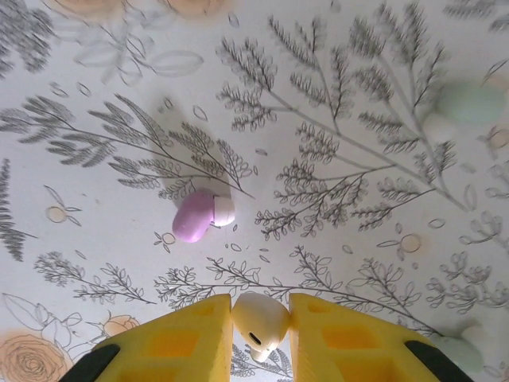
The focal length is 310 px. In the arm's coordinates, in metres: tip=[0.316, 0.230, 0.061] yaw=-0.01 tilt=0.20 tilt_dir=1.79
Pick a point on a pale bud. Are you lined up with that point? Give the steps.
Pale bud: at (256, 314)
Going straight down, the gripper lands at: (260, 309)
Gap right in the image ~ 0.000 m
Gap up in the image ~ 0.006 m
Image right, in the arm's axes = (cos(yaw), sin(yaw)) = (cos(-0.01), sin(-0.01)) = (1.000, -0.010)
Image up, in the arm's axes = (-sin(yaw), cos(yaw)) = (0.010, 1.000)
Move = gap right * image right + gap up * image up = 0.000 * (1.000, -0.010) + 0.006 * (0.010, 1.000) = (0.000, 0.006) m
New position = tip + move = (0.316, 0.230) + (0.000, 0.006) = (0.316, 0.236) m
Length of the move = sqrt(0.000**2 + 0.006**2) = 0.006 m
Lined up (within 0.02 m)? 0.006 < 0.02, so yes
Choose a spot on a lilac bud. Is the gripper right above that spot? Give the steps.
Lilac bud: at (193, 217)
Going straight down, the gripper lands at: (260, 309)
Gap right in the image ~ -0.027 m
Gap up in the image ~ 0.017 m
Image right, in the arm's axes = (cos(yaw), sin(yaw)) = (cos(-0.01), sin(-0.01)) = (1.000, -0.010)
Image up, in the arm's axes = (-sin(yaw), cos(yaw)) = (0.010, 1.000)
Move = gap right * image right + gap up * image up = -0.027 * (1.000, -0.010) + 0.017 * (0.010, 1.000) = (-0.027, 0.017) m
New position = tip + move = (0.316, 0.230) + (-0.027, 0.017) = (0.289, 0.247) m
Length of the move = sqrt((-0.027)**2 + 0.017**2) = 0.032 m
Lined up (within 0.02 m)? 0.032 >= 0.02, so no
